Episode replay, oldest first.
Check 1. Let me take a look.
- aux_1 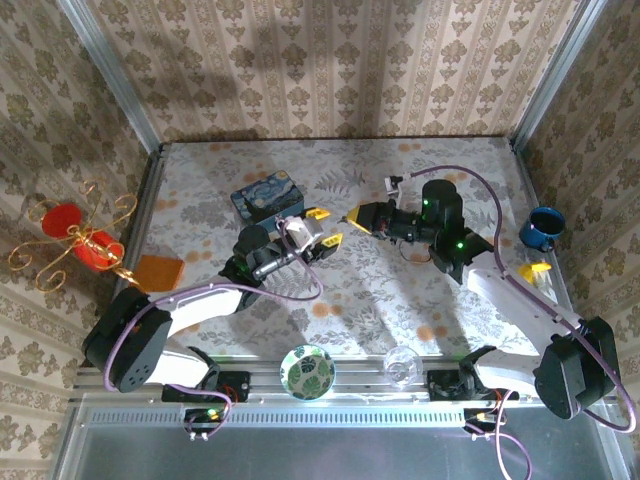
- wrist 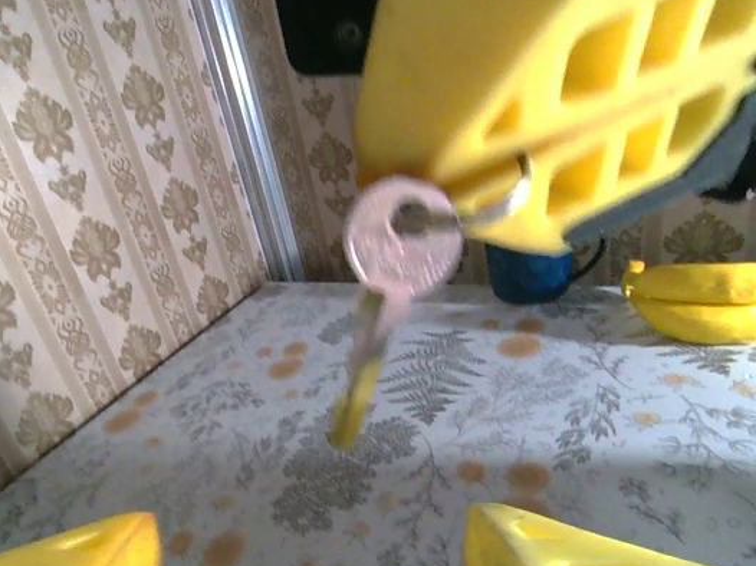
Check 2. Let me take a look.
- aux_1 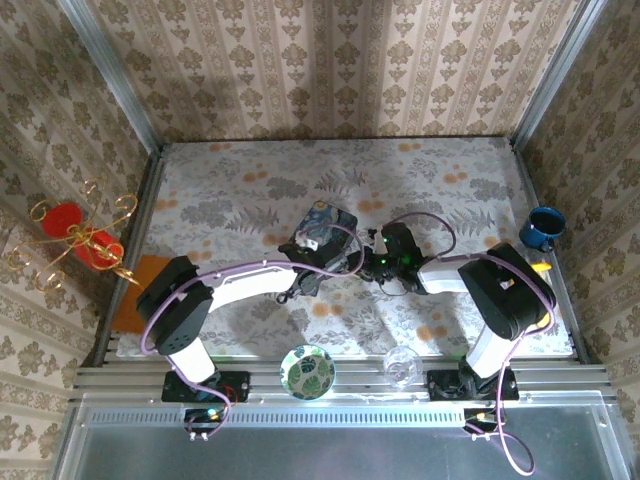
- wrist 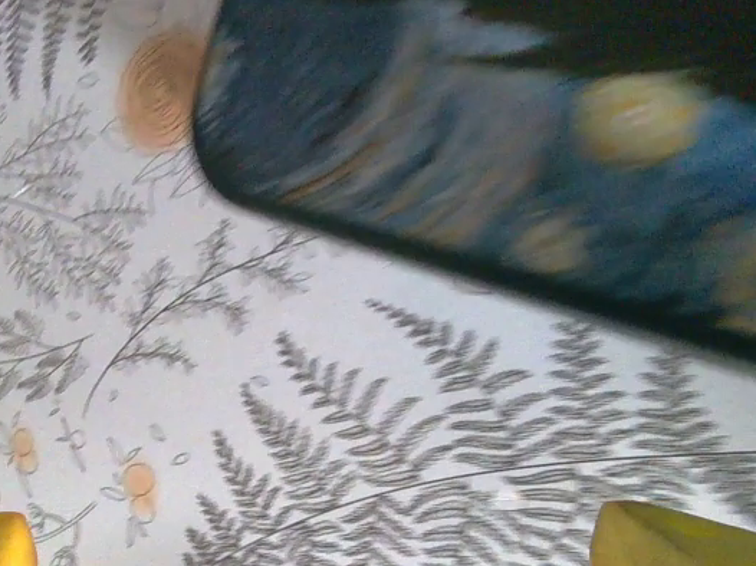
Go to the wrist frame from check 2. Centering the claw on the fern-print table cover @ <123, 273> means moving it 63 millimeters left and 6 millimeters up.
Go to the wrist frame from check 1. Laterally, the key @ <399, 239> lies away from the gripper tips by 12 millimeters right.
